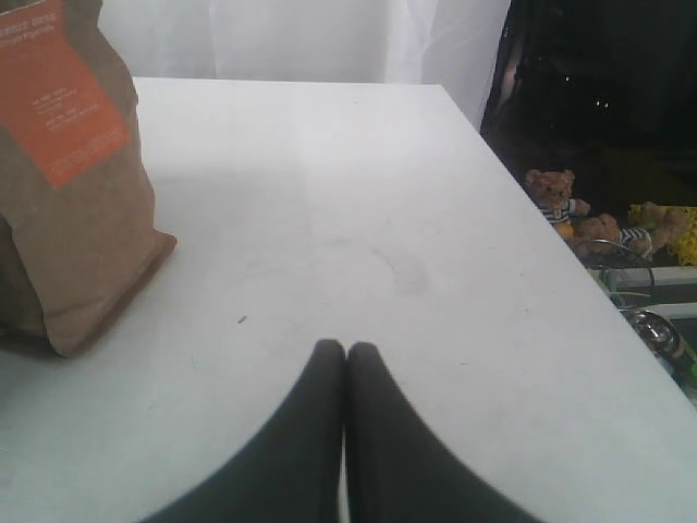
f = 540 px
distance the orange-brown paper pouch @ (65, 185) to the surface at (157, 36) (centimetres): 50.5
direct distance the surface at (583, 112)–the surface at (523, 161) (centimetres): 16.1
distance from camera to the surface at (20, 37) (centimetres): 26.1
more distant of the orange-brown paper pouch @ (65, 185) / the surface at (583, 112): surface at (583, 112)
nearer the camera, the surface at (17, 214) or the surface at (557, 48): surface at (17, 214)
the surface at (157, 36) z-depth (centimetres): 72.0
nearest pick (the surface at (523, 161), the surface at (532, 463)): surface at (532, 463)
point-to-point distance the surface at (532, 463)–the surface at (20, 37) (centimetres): 32.4
